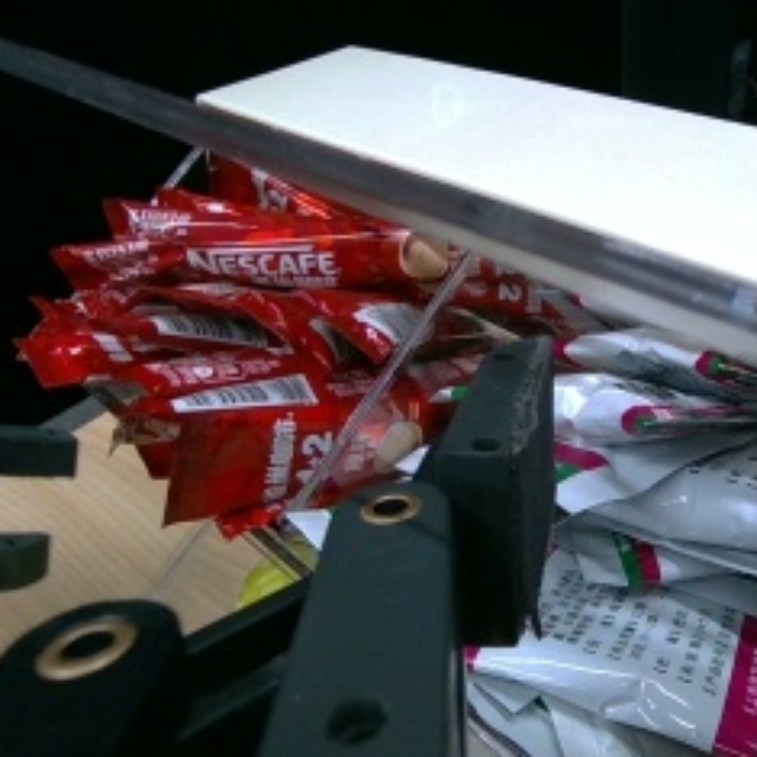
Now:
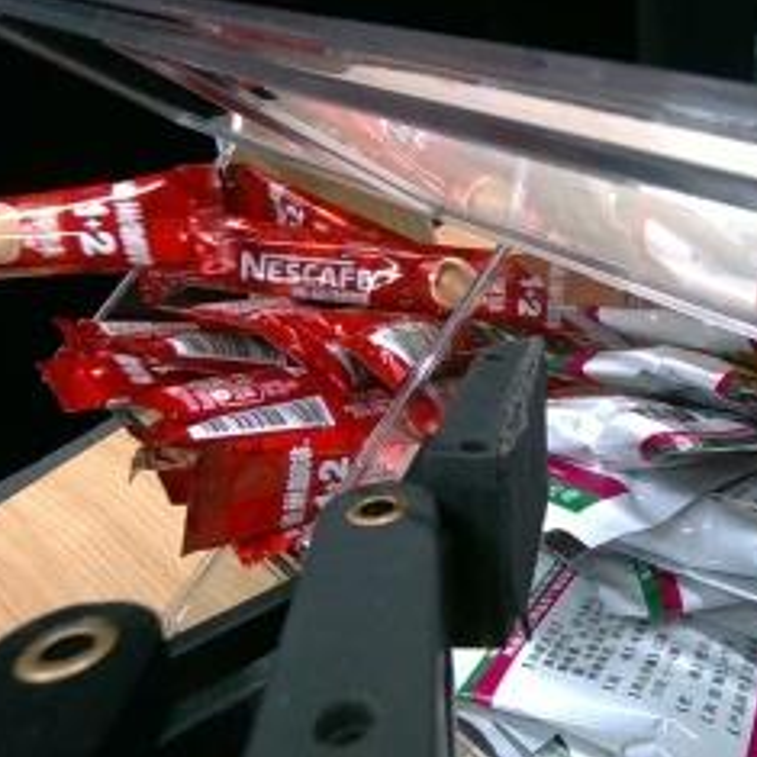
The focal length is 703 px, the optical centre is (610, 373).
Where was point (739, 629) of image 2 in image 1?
[715, 599]
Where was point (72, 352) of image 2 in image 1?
[50, 330]
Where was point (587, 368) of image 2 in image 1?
[568, 350]
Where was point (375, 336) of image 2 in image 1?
[359, 313]
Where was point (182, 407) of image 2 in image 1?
[163, 382]
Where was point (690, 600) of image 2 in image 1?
[668, 571]
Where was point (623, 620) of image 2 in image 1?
[602, 590]
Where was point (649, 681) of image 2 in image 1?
[627, 645]
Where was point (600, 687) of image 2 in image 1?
[580, 650]
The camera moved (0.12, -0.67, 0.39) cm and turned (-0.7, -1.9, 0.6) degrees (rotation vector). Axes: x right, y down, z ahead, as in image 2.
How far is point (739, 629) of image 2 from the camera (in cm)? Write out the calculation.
Same point in image 1: (715, 599)
Lens distortion: small
Corrected for the turn = (715, 599) rotated by (0.7, 1.9, -0.6) degrees = (741, 590)
Parallax in y = 590 − 629 = -39 px
Pixels from centre = 590 − 373 = 217 px
Depth = (focal length × move down − pixels from centre × move ahead) / parallax = (703 × (-0.67) − 217 × 0.39) / (-39) = (-471.01 − 84.63) / (-39) = -555.64 / (-39) = 14.2 cm
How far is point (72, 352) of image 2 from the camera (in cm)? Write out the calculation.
Same point in image 1: (50, 330)
Lens distortion: small
Corrected for the turn = (50, 330) rotated by (0.7, 1.9, -0.6) degrees = (86, 328)
Parallax in y = 328 − 352 = -24 px
Pixels from centre = 328 − 373 = -45 px
Depth = (focal length × move down − pixels from centre × move ahead) / parallax = (703 × (-0.67) − (-45) × 0.39) / (-24) = (-471.01 − (-17.55)) / (-24) = -453.46 / (-24) = 18.9 cm
